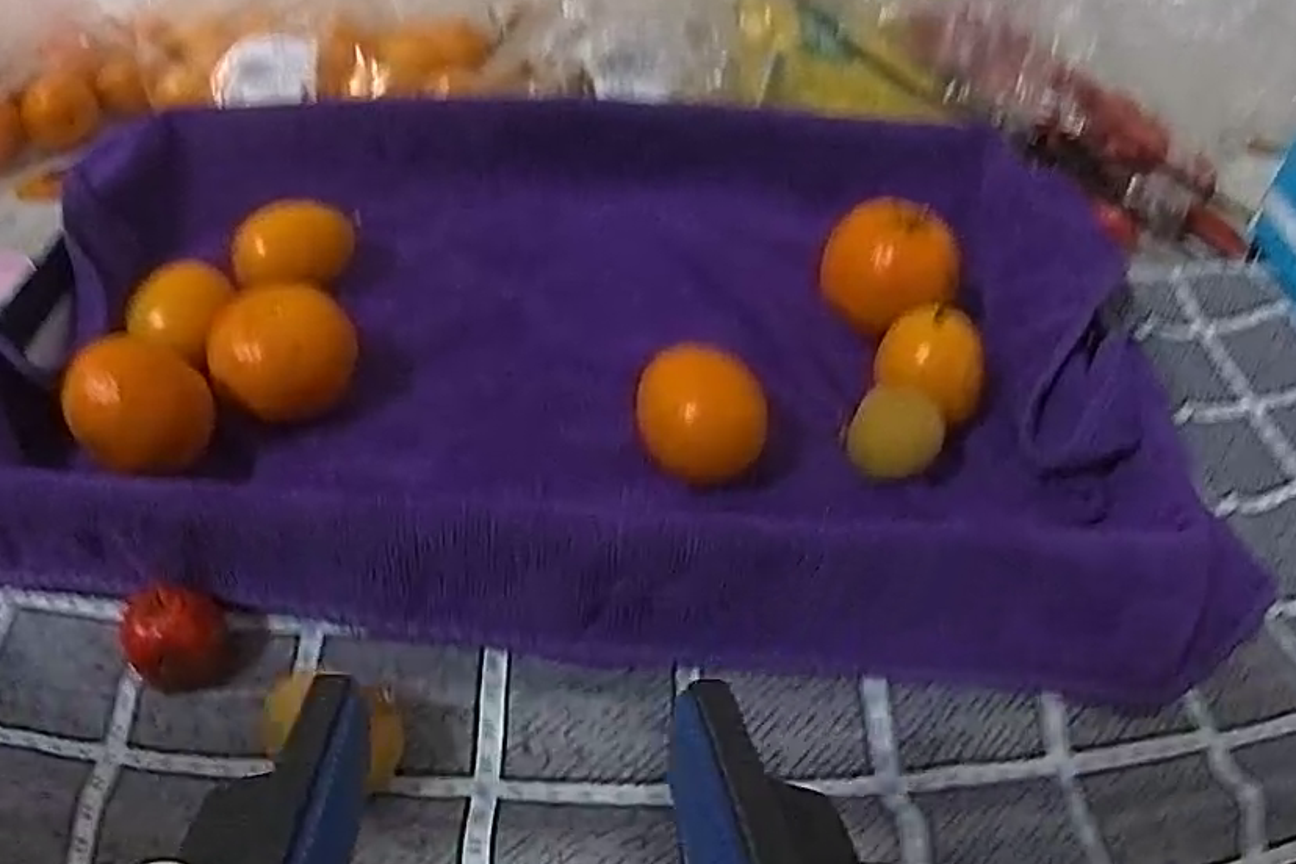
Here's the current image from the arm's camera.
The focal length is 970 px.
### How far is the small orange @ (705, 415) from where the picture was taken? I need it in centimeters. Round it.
23 cm

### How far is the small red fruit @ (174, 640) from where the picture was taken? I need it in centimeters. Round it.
20 cm

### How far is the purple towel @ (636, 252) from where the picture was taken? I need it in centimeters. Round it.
32 cm

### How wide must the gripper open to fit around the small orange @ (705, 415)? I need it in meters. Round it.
0.03 m

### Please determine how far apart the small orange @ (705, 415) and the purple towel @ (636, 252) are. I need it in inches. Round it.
4 in

